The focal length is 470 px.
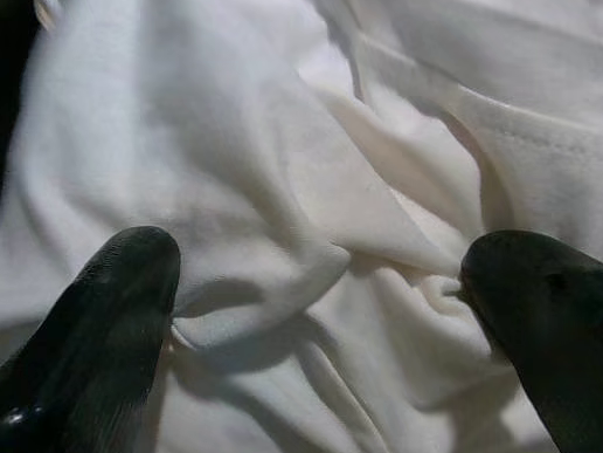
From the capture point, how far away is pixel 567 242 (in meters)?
0.097

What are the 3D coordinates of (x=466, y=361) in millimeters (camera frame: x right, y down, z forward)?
(34, 28, 98)

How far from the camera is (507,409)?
4.25 inches

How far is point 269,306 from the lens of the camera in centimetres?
9.7

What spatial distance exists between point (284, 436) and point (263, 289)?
0.122 feet

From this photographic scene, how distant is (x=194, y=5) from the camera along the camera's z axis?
0.121 m

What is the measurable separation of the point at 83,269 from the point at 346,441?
0.219ft

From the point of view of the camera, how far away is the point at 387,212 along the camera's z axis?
9.7 cm

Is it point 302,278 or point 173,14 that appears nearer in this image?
point 302,278

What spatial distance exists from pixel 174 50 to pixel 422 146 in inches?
2.48

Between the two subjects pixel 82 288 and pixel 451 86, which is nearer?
pixel 82 288

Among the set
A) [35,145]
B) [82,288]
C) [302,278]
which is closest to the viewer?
[82,288]

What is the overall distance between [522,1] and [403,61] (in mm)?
29

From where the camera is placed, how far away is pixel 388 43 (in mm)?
115

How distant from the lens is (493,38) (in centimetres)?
10.5

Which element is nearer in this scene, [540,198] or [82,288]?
[82,288]

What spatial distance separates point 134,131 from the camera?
0.113 metres

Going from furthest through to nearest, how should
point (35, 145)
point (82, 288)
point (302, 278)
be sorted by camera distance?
1. point (35, 145)
2. point (302, 278)
3. point (82, 288)

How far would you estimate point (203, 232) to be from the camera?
0.102m

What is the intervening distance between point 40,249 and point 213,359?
0.161ft

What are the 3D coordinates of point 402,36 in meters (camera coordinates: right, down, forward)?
(0.024, -0.046, 0.113)

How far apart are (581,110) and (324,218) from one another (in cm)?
5.8

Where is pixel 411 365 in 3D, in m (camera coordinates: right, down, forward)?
(0.024, 0.030, 0.103)
